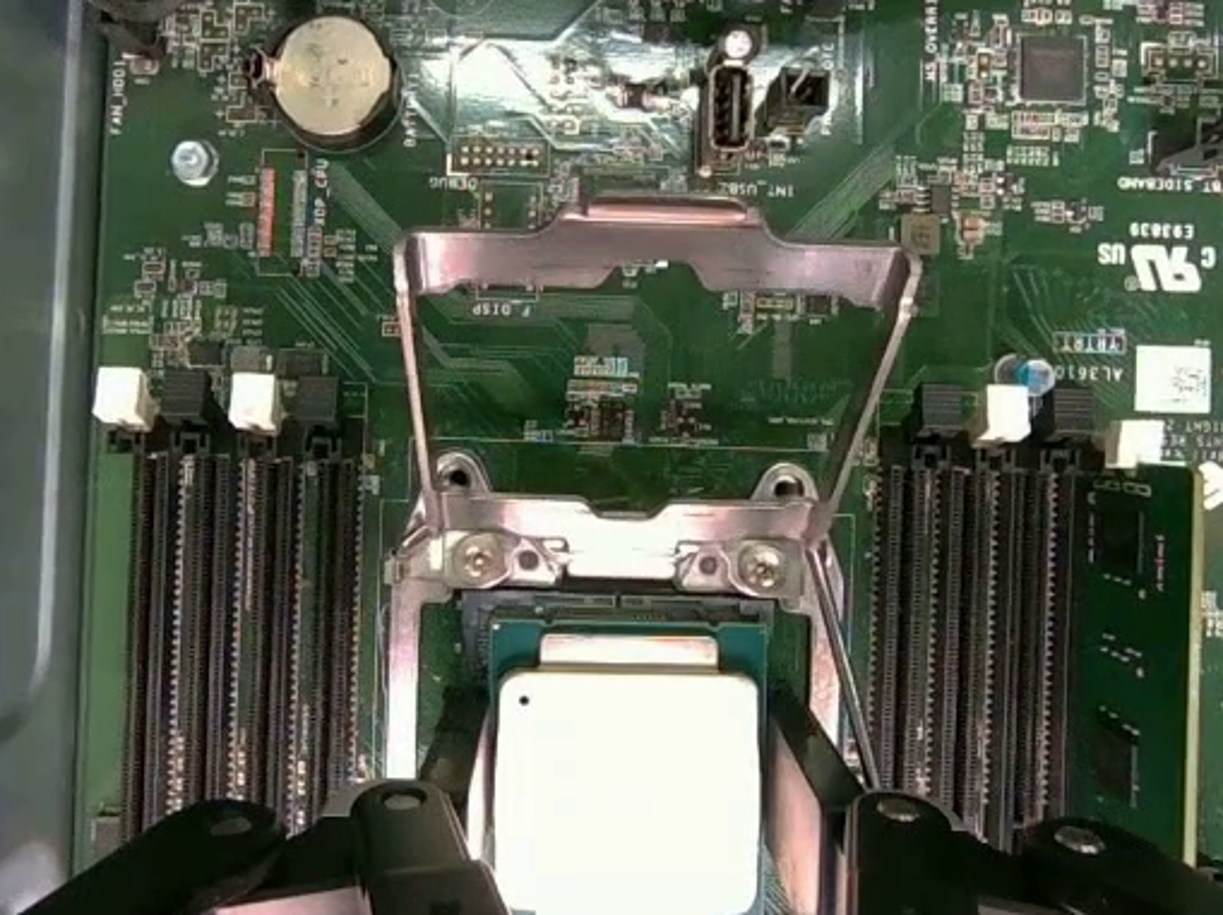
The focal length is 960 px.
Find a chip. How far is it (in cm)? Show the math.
Position in the image: (1051, 61)
Edge pixels: (1019, 69), (1084, 69)
Apparent span = 1084 − 1019 = 65 px
Actual span ≈ 1.1 cm
Distance = focal length × actual span / apparent span = 960 × 1.1 / 65 = 16.2 cm
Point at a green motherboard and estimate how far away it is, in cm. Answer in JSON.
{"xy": [1094, 147], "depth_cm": 16.3}
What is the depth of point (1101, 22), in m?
0.16
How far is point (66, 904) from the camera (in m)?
0.08
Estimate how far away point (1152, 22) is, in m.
0.16
